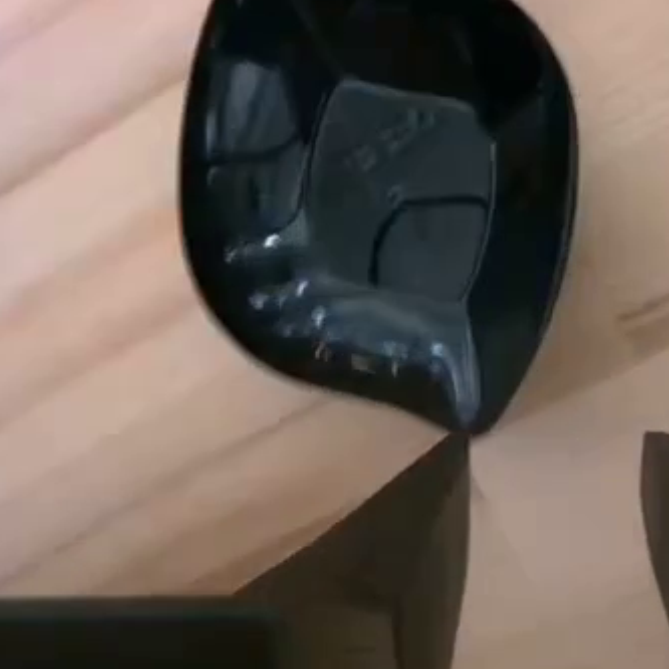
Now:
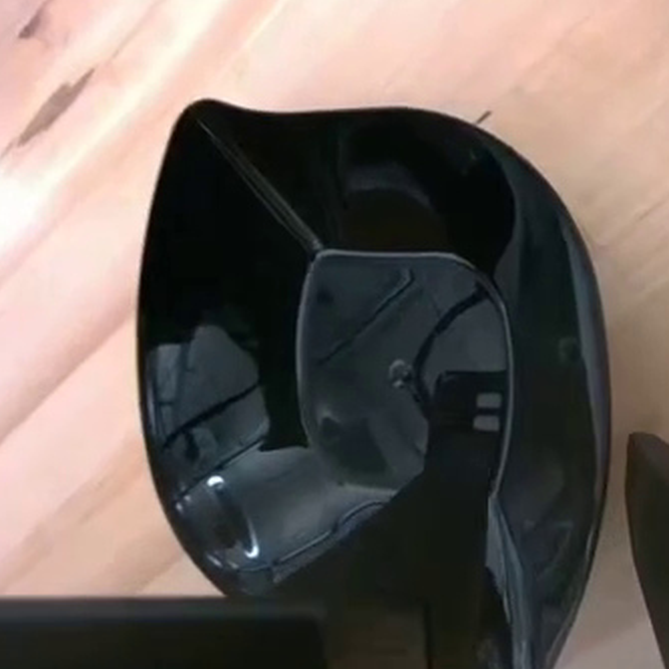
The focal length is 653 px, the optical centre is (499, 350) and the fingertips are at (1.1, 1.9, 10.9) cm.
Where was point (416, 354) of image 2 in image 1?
[414, 184]
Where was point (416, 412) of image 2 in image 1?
[407, 231]
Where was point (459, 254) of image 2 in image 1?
[472, 105]
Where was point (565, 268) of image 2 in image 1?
[563, 137]
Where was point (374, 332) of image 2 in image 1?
[380, 158]
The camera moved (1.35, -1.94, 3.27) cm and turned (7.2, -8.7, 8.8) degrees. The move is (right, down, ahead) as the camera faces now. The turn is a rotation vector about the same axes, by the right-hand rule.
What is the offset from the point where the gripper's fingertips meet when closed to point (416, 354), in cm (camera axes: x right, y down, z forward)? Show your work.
Match in image 1: (414, 184)
Lens distortion: small
With the camera's turn undone = (414, 184) rotated by (-7.2, 8.7, -8.8) degrees = (497, 277)
Parallax in x = 497 - 416 = 81 px
Pixels from centre = 497 - 499 = -2 px
Depth = (focal length · move right - pixels from centre · move ahead) / parallax = (653 · 1.35 - (-2) · 3.27) / 81 = (881.55 - (-6.54)) / 81 = 888.09 / 81 = 11.0 cm
Right of the camera = (x - centre x) · depth / focal length = (416 - 499) · 11.0 / 653 = -1.4 cm
Down from the camera = (y - centre y) · depth / focal length = (354 - 350) · 11.0 / 653 = 0.1 cm
From the fingertips = (right, down, depth) - fingertips = (-1.4, 0.1, 11.0) - (1.1, 1.9, 10.9) = (-2.5, -1.8, 0.1) cm
Would closing now pinch that exact spot? maybe
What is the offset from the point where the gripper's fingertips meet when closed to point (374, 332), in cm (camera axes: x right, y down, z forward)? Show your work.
Match in image 1: (380, 158)
Lens distortion: small
With the camera's turn undone = (380, 158) rotated by (-7.2, 8.7, -8.8) degrees = (462, 259)
Parallax in x = 462 - 374 = 88 px
Pixels from centre = 462 - 499 = -37 px
Depth = (focal length · move right - pixels from centre · move ahead) / parallax = (653 · 1.35 - (-37) · 3.27) / 88 = (881.55 - (-120.99)) / 88 = 1002.54 / 88 = 11.4 cm
Right of the camera = (x - centre x) · depth / focal length = (374 - 499) · 11.4 / 653 = -2.2 cm
Down from the camera = (y - centre y) · depth / focal length = (332 - 350) · 11.4 / 653 = -0.3 cm
From the fingertips = (right, down, depth) - fingertips = (-2.2, -0.3, 11.4) - (1.1, 1.9, 10.9) = (-3.3, -2.2, 0.5) cm
Would closing now pinch that exact spot? no
